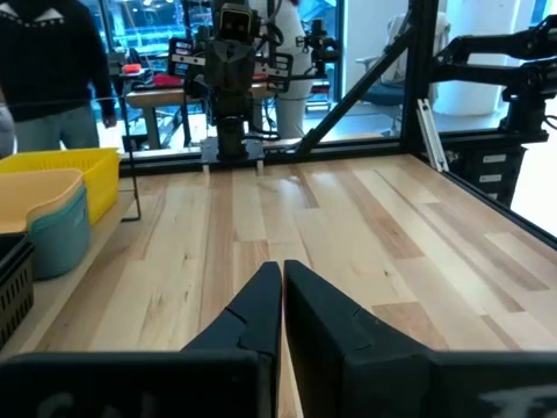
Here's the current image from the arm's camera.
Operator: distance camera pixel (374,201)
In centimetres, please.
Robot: Roughly 59.5 centimetres.
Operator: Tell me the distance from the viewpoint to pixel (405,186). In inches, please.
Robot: It's 25.4 inches away.
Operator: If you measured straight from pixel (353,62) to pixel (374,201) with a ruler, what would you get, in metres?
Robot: Roughly 3.994 metres.
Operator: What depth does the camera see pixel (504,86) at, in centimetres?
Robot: About 81.7 centimetres.
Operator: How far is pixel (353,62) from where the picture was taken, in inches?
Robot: I'd say 165.3 inches.
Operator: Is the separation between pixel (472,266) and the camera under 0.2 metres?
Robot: Nope
